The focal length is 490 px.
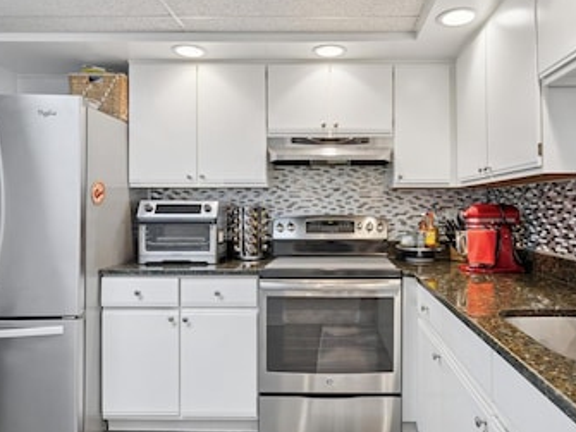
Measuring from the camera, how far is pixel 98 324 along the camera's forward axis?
8.94 feet

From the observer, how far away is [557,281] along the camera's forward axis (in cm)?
213

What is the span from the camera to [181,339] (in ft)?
8.83

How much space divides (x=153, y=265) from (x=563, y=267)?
2103 millimetres

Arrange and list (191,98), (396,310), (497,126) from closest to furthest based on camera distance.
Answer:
(497,126) < (396,310) < (191,98)

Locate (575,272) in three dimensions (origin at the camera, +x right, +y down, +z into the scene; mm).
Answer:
(1203, 237, 1968)

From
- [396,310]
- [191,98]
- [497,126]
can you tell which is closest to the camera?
[497,126]

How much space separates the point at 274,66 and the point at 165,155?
0.84 meters

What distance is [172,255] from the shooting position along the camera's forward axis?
2882 millimetres

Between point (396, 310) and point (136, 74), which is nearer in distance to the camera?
point (396, 310)

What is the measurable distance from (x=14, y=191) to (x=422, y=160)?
85.1 inches

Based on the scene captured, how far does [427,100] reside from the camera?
2918mm

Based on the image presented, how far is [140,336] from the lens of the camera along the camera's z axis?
8.89 ft

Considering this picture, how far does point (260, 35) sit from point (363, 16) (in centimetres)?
59

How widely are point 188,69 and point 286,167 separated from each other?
84 cm

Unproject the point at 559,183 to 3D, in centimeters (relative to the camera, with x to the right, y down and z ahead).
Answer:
(132, -16, 228)

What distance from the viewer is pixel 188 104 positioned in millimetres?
3035

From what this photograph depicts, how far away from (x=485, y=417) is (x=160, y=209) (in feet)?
6.94

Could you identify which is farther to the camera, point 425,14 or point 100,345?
point 100,345

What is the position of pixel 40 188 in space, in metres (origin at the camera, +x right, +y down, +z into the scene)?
(-1.17, -0.13, 2.50)

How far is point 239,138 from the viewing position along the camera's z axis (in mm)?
3004

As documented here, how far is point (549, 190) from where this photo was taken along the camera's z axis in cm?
239
